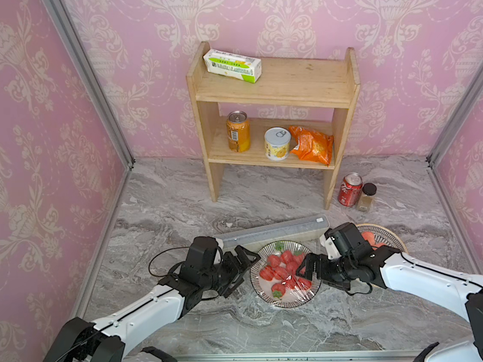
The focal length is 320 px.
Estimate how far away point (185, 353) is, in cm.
80.7
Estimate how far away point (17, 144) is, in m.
0.72
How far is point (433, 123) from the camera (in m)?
1.14
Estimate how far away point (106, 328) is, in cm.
46.6
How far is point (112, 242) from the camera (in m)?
1.01
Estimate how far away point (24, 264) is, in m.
0.74
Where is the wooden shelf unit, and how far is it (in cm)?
(335, 85), 80.2 cm
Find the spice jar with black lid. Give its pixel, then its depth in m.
(369, 189), 1.011 m
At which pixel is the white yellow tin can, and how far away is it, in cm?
(277, 140), 90.4 cm
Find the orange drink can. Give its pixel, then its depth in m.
(238, 123), 0.874 m
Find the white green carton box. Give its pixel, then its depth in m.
(248, 67), 0.776 m
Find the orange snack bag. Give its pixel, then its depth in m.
(312, 145), 0.903 m
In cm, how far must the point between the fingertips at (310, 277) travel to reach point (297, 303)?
7.9
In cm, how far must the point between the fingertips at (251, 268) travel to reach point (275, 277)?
8.2
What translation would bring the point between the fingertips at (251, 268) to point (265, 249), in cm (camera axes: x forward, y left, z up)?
8.0, -4.0, 3.8
